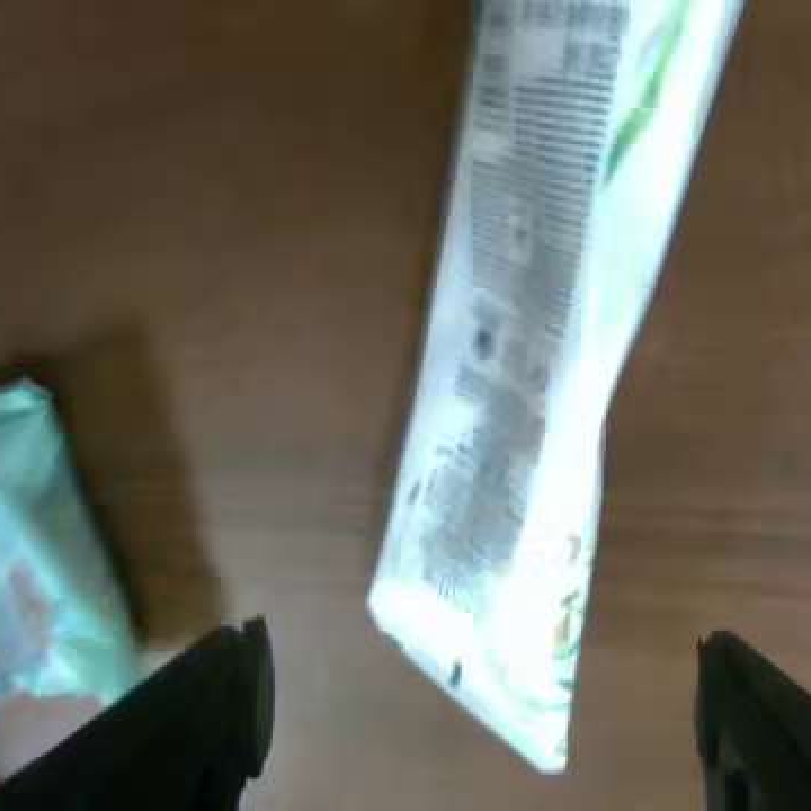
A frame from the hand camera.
Query: What's the along-axis gap between the gripper tips and the pale green plastic packet at pixel <46, 607> (metres)?
Result: 0.122
Query: How far sideways must you move the gripper to be aligned with the pale green plastic packet at pixel <46, 607> (metres)?
Result: 0.143 to the left
